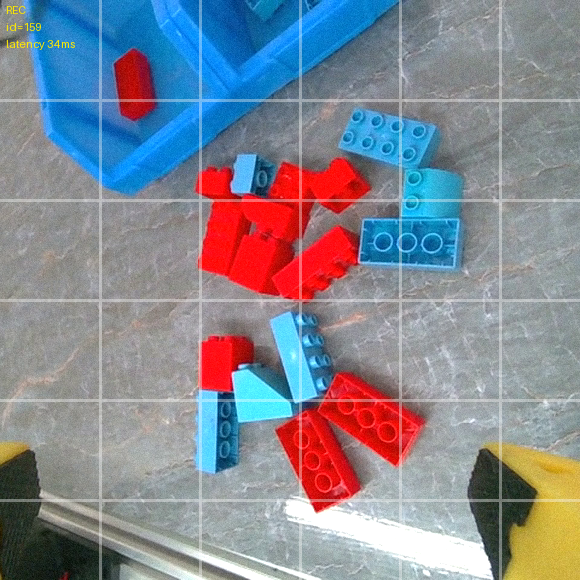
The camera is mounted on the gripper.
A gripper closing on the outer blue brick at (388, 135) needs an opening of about 3.3 centimeters.
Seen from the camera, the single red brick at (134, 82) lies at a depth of 47.8 centimeters.
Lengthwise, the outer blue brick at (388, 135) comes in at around 6.3 centimeters.
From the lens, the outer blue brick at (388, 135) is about 32.9 centimeters away.
